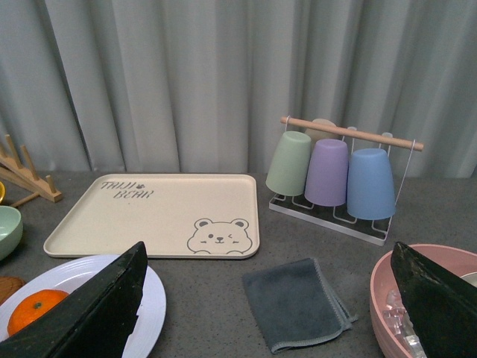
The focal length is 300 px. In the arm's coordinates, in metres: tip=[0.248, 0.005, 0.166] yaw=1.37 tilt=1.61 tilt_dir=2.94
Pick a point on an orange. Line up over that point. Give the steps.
Orange: at (42, 301)
Spot straight below the gripper: below the picture
Offset right in the picture ≈ -0.253 m
Offset up in the picture ≈ 0.171 m
Picture right, in the arm's axes = (cos(yaw), sin(yaw)) = (cos(1.37), sin(1.37)) = (0.199, 0.980)
Picture up, in the arm's axes = (-sin(yaw), cos(yaw)) = (-0.980, 0.199)
Move = offset right * picture right + offset up * picture up = -0.253 * (0.199, 0.980) + 0.171 * (-0.980, 0.199) = (-0.218, -0.214) m
Target = tip + move = (0.248, 0.005) + (-0.218, -0.214) = (0.030, -0.209) m
Length of the move = sqrt((-0.218)^2 + (-0.214)^2) = 0.305 m
Already lined up (within 0.02 m)? 0.305 >= 0.02, so no
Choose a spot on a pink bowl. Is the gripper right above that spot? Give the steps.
Pink bowl: at (459, 261)
Spot straight below the gripper: below the picture
Offset right in the picture ≈ 0.278 m
Offset up in the picture ≈ 0.216 m
Picture right, in the arm's axes = (cos(yaw), sin(yaw)) = (cos(1.37), sin(1.37)) = (0.199, 0.980)
Picture up, in the arm's axes = (-sin(yaw), cos(yaw)) = (-0.980, 0.199)
Move = offset right * picture right + offset up * picture up = 0.278 * (0.199, 0.980) + 0.216 * (-0.980, 0.199) = (-0.156, 0.315) m
Target = tip + move = (0.248, 0.005) + (-0.156, 0.315) = (0.092, 0.320) m
Length of the move = sqrt((-0.156)^2 + 0.315^2) = 0.352 m
Lined up (within 0.02 m)? 0.352 >= 0.02, so no
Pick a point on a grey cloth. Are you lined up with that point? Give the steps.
Grey cloth: at (299, 311)
Spot straight below the gripper: below the picture
Offset right in the picture ≈ 0.069 m
Offset up in the picture ≈ 0.199 m
Picture right, in the arm's axes = (cos(yaw), sin(yaw)) = (cos(1.37), sin(1.37)) = (0.199, 0.980)
Picture up, in the arm's axes = (-sin(yaw), cos(yaw)) = (-0.980, 0.199)
Move = offset right * picture right + offset up * picture up = 0.069 * (0.199, 0.980) + 0.199 * (-0.980, 0.199) = (-0.181, 0.107) m
Target = tip + move = (0.248, 0.005) + (-0.181, 0.107) = (0.067, 0.112) m
Length of the move = sqrt((-0.181)^2 + 0.107^2) = 0.210 m
Lined up (within 0.02 m)? 0.210 >= 0.02, so no
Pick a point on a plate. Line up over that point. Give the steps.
Plate: at (67, 276)
Spot straight below the gripper: below the picture
Offset right in the picture ≈ -0.268 m
Offset up in the picture ≈ 0.242 m
Picture right, in the arm's axes = (cos(yaw), sin(yaw)) = (cos(1.37), sin(1.37)) = (0.199, 0.980)
Picture up, in the arm's axes = (-sin(yaw), cos(yaw)) = (-0.980, 0.199)
Move = offset right * picture right + offset up * picture up = -0.268 * (0.199, 0.980) + 0.242 * (-0.980, 0.199) = (-0.290, -0.214) m
Target = tip + move = (0.248, 0.005) + (-0.290, -0.214) = (-0.042, -0.209) m
Length of the move = sqrt((-0.290)^2 + (-0.214)^2) = 0.360 m
Already lined up (within 0.02 m)? 0.360 >= 0.02, so no
